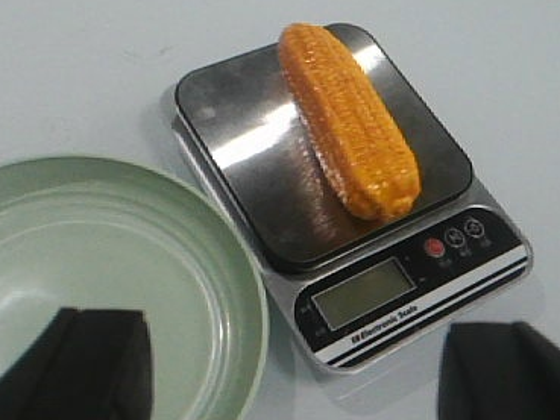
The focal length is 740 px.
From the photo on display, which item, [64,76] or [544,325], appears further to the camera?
[64,76]

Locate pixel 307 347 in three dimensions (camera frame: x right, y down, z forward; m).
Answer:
(0.014, 0.069, 0.371)

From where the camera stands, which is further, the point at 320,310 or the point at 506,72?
the point at 506,72

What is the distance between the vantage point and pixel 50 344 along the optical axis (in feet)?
0.336

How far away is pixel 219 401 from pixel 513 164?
247 mm

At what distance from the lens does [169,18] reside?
51.0 cm

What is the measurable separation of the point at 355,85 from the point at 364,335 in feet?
0.436

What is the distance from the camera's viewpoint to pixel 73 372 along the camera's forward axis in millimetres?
97

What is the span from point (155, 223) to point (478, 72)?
256 millimetres

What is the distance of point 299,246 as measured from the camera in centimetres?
38.5

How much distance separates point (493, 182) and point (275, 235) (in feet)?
0.537

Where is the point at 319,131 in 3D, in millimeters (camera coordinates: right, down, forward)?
(21, -42, 397)

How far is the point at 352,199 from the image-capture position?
0.381m

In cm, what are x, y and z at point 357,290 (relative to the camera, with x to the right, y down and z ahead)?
(4.1, 4.2, 39.1)

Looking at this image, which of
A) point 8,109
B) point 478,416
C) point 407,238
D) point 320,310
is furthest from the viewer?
point 8,109

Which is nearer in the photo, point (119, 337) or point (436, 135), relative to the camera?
point (119, 337)

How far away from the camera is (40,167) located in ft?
1.330

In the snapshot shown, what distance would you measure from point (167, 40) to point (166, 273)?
0.178m

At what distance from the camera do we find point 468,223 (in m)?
0.420

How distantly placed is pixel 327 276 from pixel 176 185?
0.095 meters

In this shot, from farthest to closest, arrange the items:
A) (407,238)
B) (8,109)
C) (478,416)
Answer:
(8,109), (407,238), (478,416)

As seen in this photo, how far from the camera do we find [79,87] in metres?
0.470

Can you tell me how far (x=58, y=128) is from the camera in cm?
45.2
